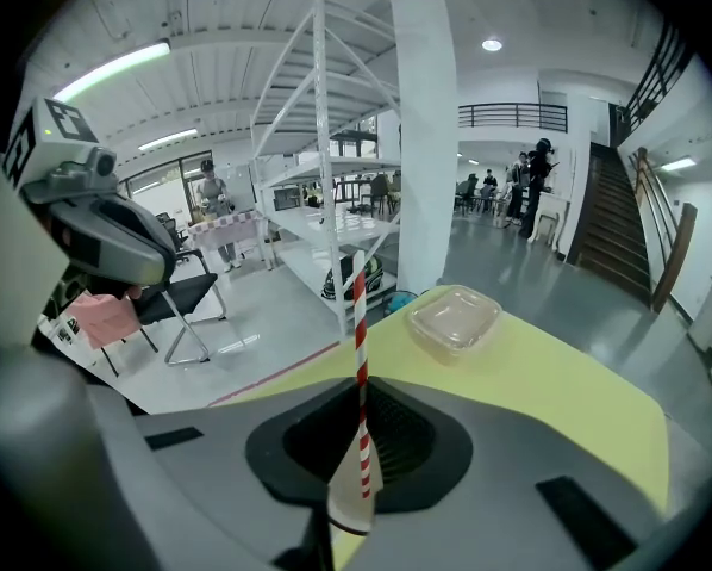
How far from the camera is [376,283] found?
128.1cm

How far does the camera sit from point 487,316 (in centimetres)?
27.0

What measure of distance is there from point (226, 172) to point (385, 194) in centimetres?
403.4

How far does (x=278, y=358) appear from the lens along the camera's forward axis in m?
1.07

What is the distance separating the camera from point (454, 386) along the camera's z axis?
212 mm

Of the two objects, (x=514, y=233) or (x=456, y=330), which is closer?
(x=456, y=330)

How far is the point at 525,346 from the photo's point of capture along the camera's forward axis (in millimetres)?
241

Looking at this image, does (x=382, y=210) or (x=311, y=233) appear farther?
(x=382, y=210)

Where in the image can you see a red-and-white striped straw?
(360,342)

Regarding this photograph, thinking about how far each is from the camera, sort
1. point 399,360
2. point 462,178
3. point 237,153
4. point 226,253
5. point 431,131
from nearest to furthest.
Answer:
point 399,360, point 431,131, point 226,253, point 237,153, point 462,178

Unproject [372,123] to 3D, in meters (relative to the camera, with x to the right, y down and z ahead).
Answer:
(0.527, -5.880, 5.233)

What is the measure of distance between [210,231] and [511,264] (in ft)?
10.53

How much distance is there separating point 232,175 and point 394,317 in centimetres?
554.8

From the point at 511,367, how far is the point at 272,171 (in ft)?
19.58

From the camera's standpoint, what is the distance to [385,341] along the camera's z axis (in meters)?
0.30

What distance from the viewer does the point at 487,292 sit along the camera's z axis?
3.627 ft

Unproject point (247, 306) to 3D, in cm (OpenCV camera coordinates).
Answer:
(-103.0, 19.8, 155.3)

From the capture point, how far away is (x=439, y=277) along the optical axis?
1188 millimetres
